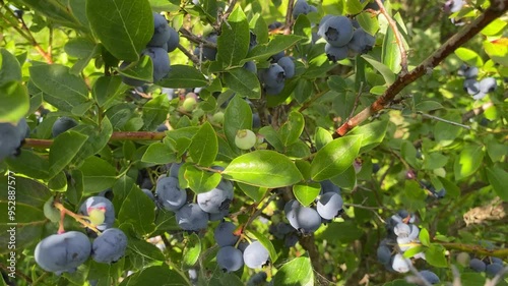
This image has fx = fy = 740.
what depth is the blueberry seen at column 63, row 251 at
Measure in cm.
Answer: 23.1 cm from the camera.
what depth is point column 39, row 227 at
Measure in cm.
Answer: 25.4 cm from the camera.
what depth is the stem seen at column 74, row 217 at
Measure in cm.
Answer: 23.5 cm from the camera.
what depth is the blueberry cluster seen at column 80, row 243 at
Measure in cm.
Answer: 23.6 cm from the camera.
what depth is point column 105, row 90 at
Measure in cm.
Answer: 24.3 cm from the camera.
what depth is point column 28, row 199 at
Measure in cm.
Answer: 25.5 cm from the camera.
